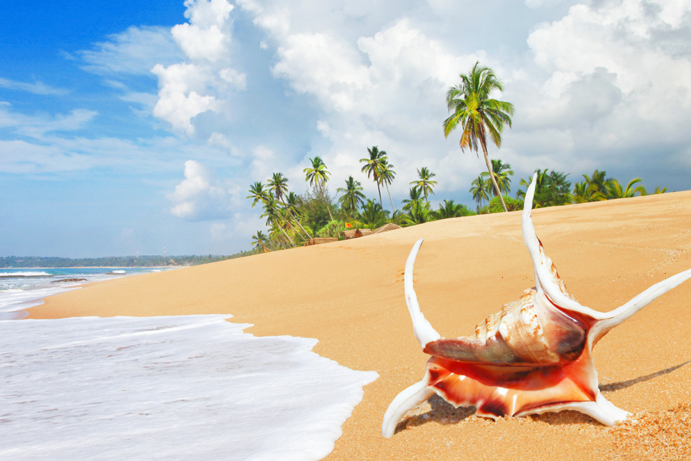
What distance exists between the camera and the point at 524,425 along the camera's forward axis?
1.85 meters

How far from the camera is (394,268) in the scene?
8865 millimetres

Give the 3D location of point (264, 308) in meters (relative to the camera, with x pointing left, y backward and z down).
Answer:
(1.47, -7.63, 1.42)

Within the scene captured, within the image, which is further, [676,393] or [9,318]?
[9,318]

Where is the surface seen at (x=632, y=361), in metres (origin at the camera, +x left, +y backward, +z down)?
(-1.66, -2.52, 0.76)

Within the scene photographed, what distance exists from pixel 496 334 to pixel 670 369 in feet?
3.87

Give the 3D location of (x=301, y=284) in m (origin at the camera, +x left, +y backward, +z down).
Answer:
(0.96, -8.99, 1.16)

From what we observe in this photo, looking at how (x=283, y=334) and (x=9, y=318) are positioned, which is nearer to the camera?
(x=283, y=334)

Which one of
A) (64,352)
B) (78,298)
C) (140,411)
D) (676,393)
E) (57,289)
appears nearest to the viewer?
(676,393)

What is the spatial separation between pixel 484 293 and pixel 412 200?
47.8 metres

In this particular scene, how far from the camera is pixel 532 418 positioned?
6.22ft

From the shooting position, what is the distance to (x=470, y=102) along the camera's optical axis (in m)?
28.0

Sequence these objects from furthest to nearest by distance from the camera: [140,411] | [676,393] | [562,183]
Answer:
[562,183] > [140,411] > [676,393]

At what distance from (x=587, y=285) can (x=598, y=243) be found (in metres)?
2.58

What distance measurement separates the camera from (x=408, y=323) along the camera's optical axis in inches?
181

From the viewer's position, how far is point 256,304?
320 inches

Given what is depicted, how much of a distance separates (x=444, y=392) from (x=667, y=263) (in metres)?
4.28

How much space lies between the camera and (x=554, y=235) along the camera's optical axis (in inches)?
326

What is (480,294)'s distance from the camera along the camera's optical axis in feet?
17.3

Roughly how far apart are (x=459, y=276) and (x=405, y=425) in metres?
4.89

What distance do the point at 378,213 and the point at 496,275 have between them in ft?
121

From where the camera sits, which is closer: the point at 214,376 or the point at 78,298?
the point at 214,376

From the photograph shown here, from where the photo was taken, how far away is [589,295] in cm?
428
